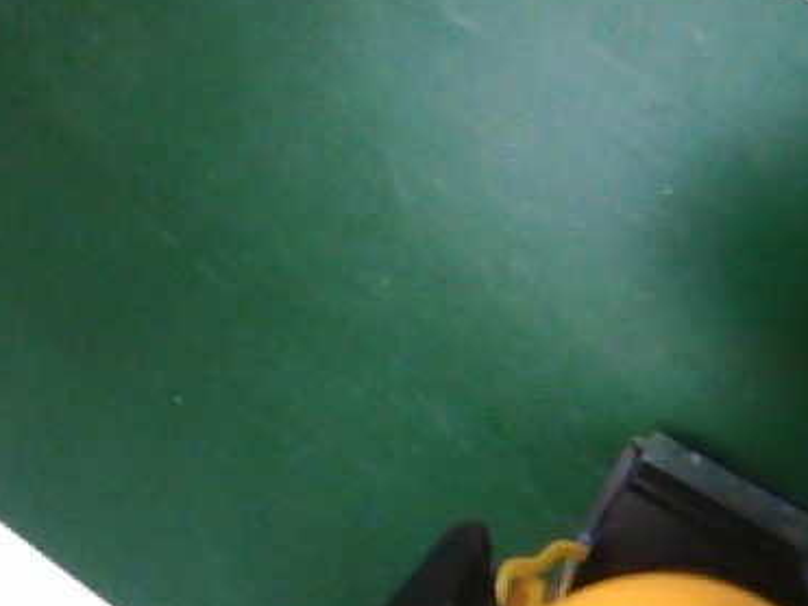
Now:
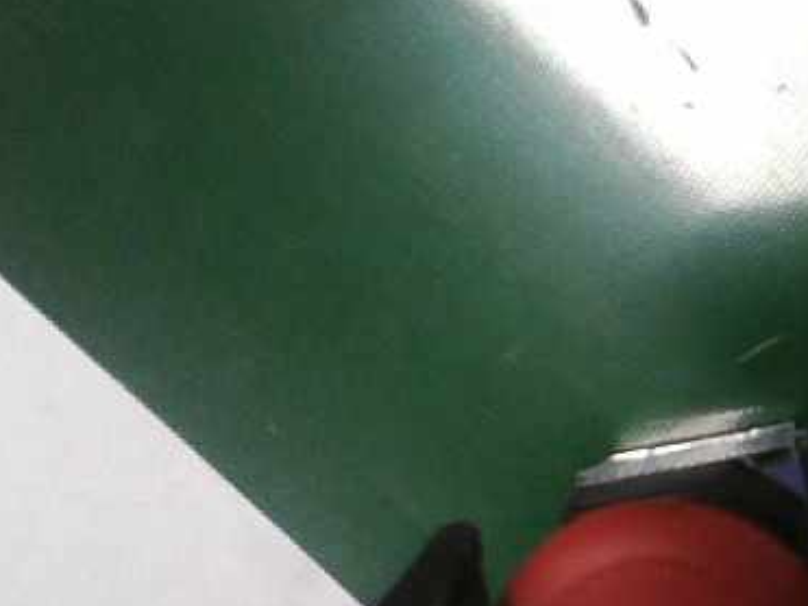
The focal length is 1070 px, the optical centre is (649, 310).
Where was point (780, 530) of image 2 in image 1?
moved
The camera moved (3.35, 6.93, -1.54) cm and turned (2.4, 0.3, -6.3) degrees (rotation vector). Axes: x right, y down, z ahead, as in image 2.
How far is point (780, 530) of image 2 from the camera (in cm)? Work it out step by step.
In image 1: it moved, so can't triangulate
Estimated depth ~ 12.8 cm
